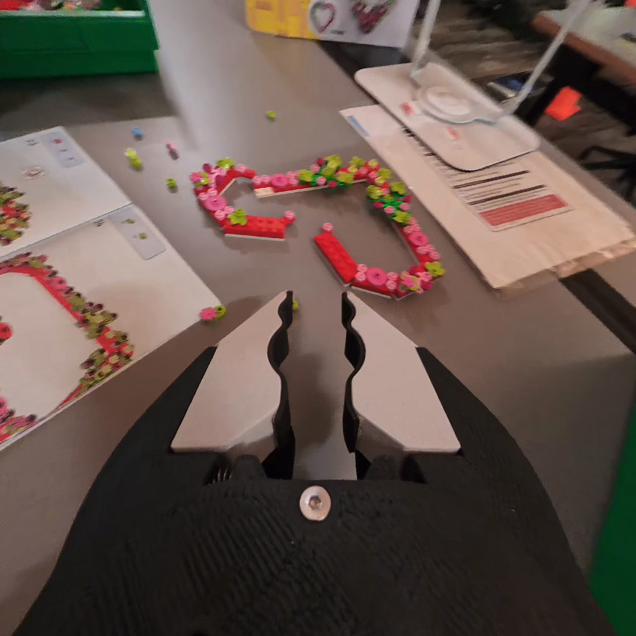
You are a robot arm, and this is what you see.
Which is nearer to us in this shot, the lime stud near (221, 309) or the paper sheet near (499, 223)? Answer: Between the paper sheet near (499, 223) and the lime stud near (221, 309), the nearer to the camera turns out to be the lime stud.
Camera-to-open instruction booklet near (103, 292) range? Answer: The open instruction booklet near (103, 292) is at a depth of 0.18 m.
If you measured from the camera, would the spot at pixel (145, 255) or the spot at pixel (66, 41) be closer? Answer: Of the spot at pixel (145, 255) and the spot at pixel (66, 41), the camera is closer to the spot at pixel (145, 255).
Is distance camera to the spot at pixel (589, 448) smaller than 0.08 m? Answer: no
